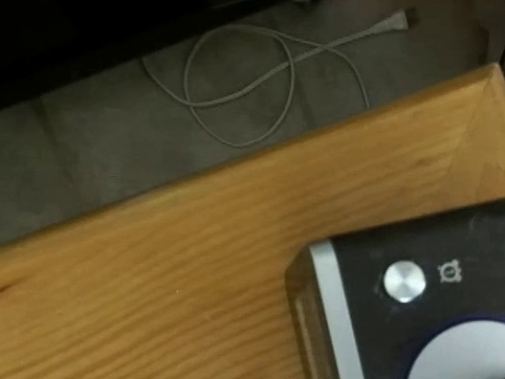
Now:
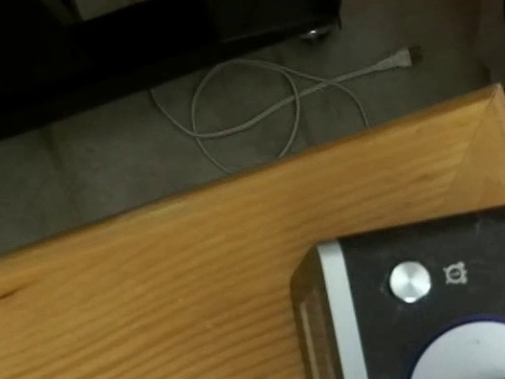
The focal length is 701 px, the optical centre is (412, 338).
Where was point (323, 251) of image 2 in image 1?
[316, 251]
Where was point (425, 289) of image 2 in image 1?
[419, 288]
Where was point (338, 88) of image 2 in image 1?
[333, 53]
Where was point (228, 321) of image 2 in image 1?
[225, 312]
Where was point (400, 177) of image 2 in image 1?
[396, 163]
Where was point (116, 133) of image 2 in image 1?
[108, 103]
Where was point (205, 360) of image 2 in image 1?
[203, 352]
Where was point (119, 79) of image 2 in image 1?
[109, 49]
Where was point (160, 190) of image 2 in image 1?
[155, 162]
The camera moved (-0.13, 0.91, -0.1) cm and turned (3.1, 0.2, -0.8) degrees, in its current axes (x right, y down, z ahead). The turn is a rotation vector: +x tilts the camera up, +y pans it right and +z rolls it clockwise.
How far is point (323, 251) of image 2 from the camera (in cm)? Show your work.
Match in image 1: (316, 251)
Lens distortion: small
Corrected for the turn = (316, 251) rotated by (-3.1, -0.2, 0.8) degrees = (315, 288)
Parallax in y = 288 - 251 = 37 px
Pixels from centre = 288 - 338 = -50 px
Depth = (focal length · move down - pixels from centre · move ahead) / parallax = (701 · 0.91 - (-50) · (-0.1)) / 37 = (637.91 - 5) / 37 = 632.91 / 37 = 17.1 cm
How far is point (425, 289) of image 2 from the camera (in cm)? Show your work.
Match in image 1: (419, 288)
Lens distortion: small
Corrected for the turn = (419, 288) rotated by (-3.1, -0.2, 0.8) degrees = (417, 326)
Parallax in y = 326 - 289 = 37 px
Pixels from centre = 326 - 338 = -12 px
Depth = (focal length · move down - pixels from centre · move ahead) / parallax = (701 · 0.91 - (-12) · (-0.1)) / 37 = (637.91 - 1.2) / 37 = 636.71 / 37 = 17.2 cm
